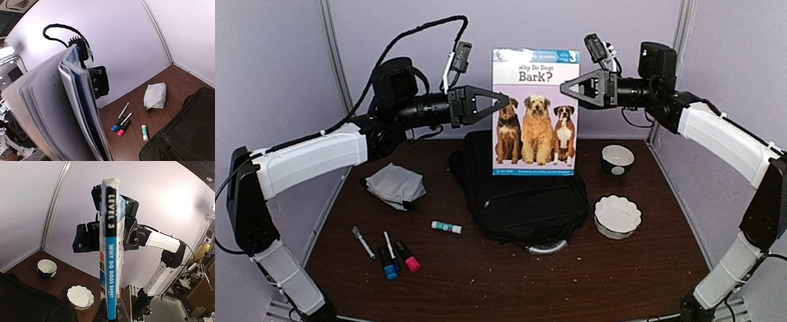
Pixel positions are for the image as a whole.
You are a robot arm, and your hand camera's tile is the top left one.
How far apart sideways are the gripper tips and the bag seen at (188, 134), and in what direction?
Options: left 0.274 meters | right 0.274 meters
right 0.274 meters
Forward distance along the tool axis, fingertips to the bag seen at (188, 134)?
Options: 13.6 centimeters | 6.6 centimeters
13.6 centimeters
